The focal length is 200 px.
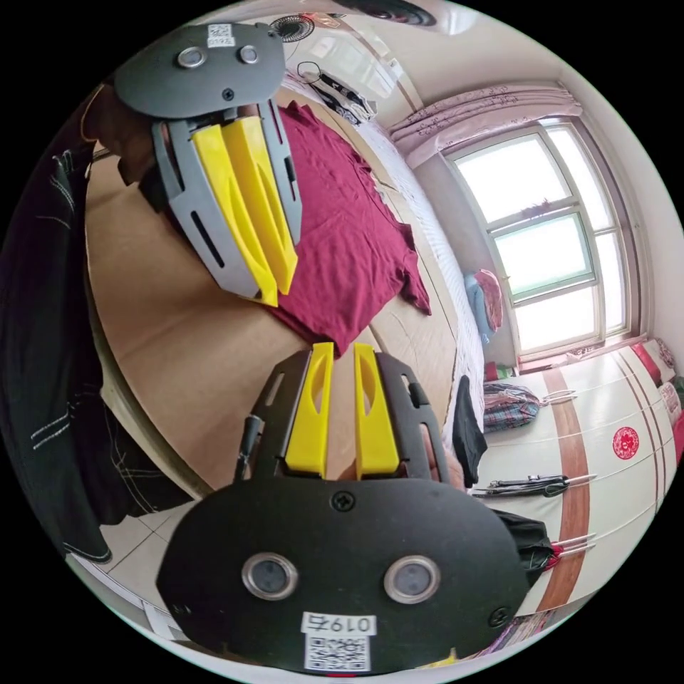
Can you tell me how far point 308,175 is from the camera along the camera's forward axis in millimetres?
311

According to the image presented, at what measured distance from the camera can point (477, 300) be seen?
198.6 cm

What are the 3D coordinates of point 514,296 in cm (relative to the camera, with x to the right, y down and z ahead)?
(269.3, -78.7, 240.1)

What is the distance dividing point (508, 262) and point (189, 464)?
3.63m

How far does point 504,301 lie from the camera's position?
7.728 feet

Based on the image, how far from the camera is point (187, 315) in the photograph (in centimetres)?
15.4

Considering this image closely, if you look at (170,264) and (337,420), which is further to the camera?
(337,420)

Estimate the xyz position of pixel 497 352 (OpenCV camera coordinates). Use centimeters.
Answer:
(253.7, 8.5, 271.7)

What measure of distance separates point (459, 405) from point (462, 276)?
1991 mm

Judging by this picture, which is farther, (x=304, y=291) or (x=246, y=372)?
(x=304, y=291)

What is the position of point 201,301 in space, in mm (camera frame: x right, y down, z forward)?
(-140, -45, 165)

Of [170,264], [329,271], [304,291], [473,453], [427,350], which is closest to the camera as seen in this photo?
[170,264]

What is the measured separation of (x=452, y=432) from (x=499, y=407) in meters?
1.95

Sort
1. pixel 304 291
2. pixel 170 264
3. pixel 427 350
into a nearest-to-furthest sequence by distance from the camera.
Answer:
pixel 170 264, pixel 304 291, pixel 427 350

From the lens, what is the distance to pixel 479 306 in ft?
6.55

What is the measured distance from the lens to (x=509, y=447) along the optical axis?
65.30 inches

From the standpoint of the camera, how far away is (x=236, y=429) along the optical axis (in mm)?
168

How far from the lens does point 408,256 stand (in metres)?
0.59

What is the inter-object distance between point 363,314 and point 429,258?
31.26 inches

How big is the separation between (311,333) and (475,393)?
1.41 meters

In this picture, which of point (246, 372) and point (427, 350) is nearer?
point (246, 372)

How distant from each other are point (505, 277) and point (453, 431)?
9.251ft

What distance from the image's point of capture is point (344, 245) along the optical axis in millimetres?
340
